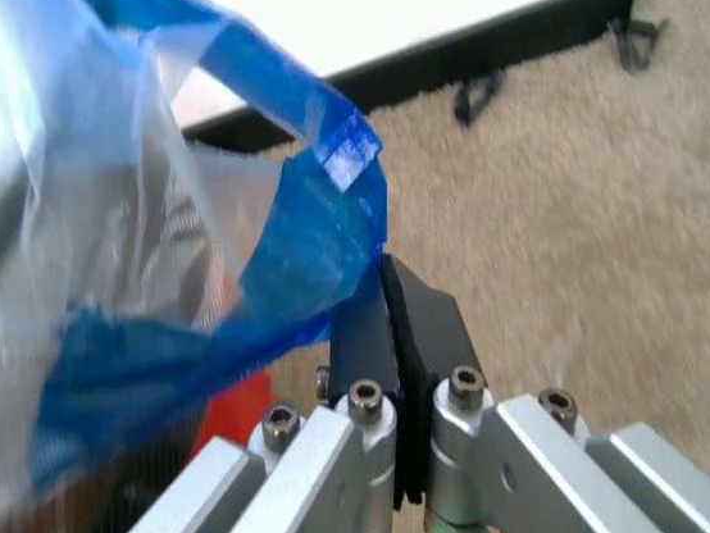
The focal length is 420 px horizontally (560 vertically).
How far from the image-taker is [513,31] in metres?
0.481

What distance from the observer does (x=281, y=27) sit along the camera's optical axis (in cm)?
45.0

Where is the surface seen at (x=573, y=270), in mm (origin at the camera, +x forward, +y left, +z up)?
(368, -190, -3)

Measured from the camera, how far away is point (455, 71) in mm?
496

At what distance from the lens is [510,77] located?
49.5cm

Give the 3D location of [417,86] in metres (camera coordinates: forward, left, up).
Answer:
(0.501, -0.073, 0.160)

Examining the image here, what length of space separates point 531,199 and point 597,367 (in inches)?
5.50

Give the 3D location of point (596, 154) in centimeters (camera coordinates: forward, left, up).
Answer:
(42.2, -24.0, 8.3)

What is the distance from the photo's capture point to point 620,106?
0.443 metres

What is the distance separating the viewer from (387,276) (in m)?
0.131

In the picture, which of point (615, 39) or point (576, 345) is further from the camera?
point (615, 39)

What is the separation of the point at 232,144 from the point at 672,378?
1.535 ft

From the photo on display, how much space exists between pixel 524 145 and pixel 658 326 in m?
0.183

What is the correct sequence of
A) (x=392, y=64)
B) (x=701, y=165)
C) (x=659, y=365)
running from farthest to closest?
(x=392, y=64), (x=701, y=165), (x=659, y=365)

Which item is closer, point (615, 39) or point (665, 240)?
point (665, 240)

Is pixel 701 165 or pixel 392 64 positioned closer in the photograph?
pixel 701 165

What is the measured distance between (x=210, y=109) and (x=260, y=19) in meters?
0.100

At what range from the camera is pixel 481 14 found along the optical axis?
46.8 centimetres

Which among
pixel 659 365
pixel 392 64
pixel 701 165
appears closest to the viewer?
pixel 659 365

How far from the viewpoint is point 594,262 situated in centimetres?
36.7

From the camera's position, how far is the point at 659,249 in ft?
1.183

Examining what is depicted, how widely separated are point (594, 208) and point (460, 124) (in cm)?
15.4

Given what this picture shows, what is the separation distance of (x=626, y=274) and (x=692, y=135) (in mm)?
147
